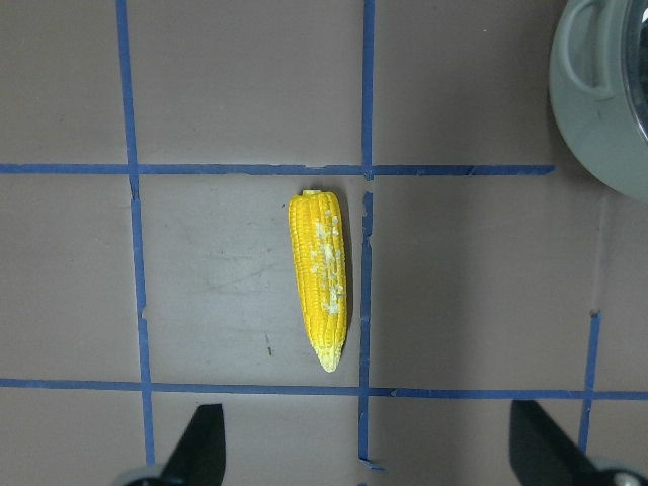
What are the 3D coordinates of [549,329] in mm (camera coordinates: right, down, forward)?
(232, 92, 492)

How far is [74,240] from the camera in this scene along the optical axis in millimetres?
495

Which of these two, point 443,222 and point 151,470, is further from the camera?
point 151,470

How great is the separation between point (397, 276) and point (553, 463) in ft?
1.23

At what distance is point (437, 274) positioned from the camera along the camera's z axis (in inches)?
19.19

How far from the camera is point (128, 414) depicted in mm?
529

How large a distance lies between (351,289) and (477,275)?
131 mm

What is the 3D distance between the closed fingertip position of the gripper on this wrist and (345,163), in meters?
0.34

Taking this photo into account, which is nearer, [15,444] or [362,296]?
[362,296]

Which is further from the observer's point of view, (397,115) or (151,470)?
(151,470)

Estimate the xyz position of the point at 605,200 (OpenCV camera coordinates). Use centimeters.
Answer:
(27.7, -4.1, 46.7)

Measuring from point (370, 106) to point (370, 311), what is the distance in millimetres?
210

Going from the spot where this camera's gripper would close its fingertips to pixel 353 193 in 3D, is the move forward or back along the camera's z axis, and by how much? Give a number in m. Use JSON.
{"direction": "forward", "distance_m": 0.316}

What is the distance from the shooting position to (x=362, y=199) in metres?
0.48

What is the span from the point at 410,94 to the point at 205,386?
378 mm

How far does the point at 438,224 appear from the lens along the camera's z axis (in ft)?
1.57

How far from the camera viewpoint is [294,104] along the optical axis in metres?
0.46

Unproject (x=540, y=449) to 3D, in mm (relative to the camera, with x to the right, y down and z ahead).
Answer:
(56, 55, 124)

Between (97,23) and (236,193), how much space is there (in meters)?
0.21

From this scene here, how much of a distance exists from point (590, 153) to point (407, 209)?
0.554 feet

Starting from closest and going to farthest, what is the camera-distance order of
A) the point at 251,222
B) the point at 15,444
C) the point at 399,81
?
the point at 399,81, the point at 251,222, the point at 15,444

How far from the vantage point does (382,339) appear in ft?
1.65

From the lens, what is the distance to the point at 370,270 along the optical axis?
49.1 centimetres

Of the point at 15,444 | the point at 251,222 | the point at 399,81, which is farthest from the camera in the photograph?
the point at 15,444

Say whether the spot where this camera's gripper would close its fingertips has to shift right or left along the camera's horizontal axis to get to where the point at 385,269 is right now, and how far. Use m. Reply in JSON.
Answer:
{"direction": "right", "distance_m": 0.047}

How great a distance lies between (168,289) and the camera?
50.1 centimetres

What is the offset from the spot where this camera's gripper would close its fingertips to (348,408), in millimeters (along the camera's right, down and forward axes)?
(11, 126, 357)
